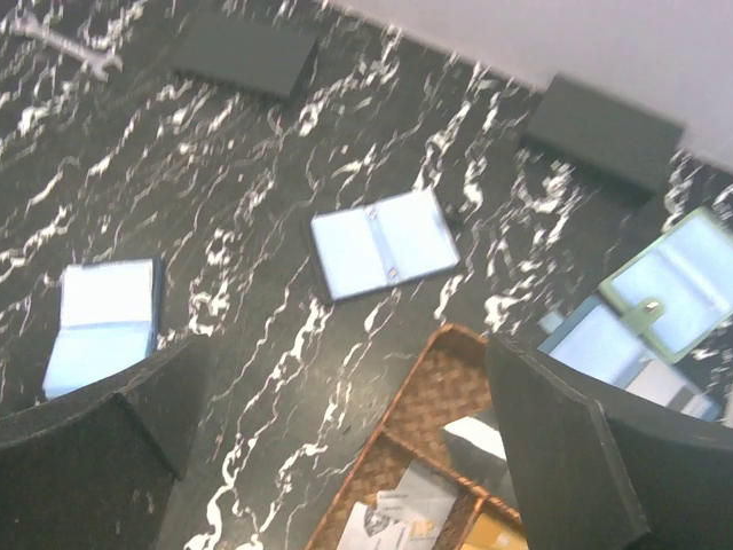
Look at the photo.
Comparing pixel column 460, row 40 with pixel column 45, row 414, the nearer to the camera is pixel column 45, row 414.
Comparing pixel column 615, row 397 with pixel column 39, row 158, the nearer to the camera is pixel column 615, row 397.
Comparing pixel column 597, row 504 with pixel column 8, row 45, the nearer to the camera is pixel column 597, row 504.
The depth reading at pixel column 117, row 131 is sixty centimetres.
